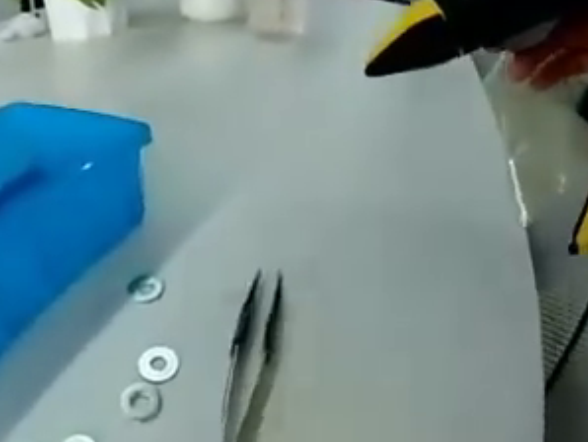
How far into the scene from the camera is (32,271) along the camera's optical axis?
0.478ft

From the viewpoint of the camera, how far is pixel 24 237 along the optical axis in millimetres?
137

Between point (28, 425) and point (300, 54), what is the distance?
0.520 m

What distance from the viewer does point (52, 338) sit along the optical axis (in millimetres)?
153

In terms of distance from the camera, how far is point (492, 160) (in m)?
0.354

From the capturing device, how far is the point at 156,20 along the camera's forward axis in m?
0.660

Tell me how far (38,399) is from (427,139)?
35.0 cm

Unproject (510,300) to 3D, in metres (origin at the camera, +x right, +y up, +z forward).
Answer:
(0.125, -0.039, 0.213)

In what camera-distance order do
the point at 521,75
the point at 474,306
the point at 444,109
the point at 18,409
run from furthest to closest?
the point at 444,109 → the point at 474,306 → the point at 521,75 → the point at 18,409

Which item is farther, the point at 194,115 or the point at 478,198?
the point at 194,115

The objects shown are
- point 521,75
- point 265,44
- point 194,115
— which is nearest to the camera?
point 521,75

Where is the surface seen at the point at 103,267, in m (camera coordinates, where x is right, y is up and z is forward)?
(-0.093, -0.021, 0.190)

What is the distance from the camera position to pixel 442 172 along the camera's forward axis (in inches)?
12.41

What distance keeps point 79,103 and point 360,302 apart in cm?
31.7

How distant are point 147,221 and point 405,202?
16.3 centimetres

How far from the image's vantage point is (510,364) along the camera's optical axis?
6.99 inches

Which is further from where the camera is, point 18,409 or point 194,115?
point 194,115

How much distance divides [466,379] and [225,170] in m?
0.190

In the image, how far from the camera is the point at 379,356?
0.172 metres

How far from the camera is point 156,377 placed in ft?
0.482

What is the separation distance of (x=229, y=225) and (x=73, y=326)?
0.100 meters

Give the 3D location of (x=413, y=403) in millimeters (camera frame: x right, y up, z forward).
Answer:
(52, -72, 155)
